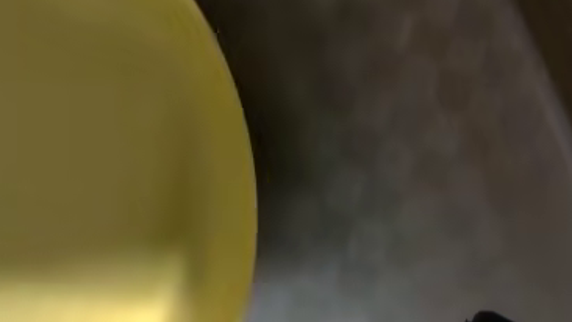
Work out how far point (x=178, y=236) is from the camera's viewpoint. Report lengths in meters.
about 0.136m
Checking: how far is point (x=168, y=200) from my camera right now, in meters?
about 0.136m
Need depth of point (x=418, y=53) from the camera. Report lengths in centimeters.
about 15.9cm
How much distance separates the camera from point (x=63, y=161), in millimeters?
about 129mm
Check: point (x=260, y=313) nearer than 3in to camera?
no
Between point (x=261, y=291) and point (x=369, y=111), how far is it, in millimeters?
about 61mm
